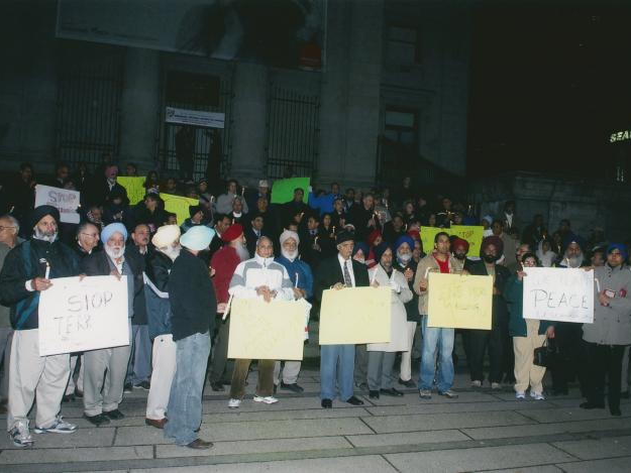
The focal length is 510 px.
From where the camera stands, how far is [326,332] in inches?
253

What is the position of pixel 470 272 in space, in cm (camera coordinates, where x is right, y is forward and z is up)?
(230, 757, -54)

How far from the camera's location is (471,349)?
7.87 metres

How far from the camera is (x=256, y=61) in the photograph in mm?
16639

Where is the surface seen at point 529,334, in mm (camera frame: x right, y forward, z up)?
(3116, 7447, -1426)

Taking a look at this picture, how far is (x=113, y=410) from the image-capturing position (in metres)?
5.79

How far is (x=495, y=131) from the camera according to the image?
27590 millimetres

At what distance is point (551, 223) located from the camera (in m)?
13.3

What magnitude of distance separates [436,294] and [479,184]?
359 inches

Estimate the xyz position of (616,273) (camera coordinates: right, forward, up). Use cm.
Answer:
(416, 707, -52)

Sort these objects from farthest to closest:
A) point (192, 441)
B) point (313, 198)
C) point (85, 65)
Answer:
point (85, 65) > point (313, 198) > point (192, 441)

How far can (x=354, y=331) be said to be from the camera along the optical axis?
648 centimetres

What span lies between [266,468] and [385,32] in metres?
22.0

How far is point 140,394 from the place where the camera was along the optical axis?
266 inches

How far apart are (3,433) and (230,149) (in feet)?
48.1

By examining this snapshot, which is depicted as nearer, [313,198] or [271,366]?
[271,366]

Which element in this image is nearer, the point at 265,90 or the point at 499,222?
the point at 499,222

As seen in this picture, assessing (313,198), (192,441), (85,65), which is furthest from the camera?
(85,65)

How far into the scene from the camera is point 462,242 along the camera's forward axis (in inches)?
306

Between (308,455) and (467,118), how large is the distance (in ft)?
74.3

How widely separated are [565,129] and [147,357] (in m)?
25.0

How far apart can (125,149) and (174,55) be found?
167 inches
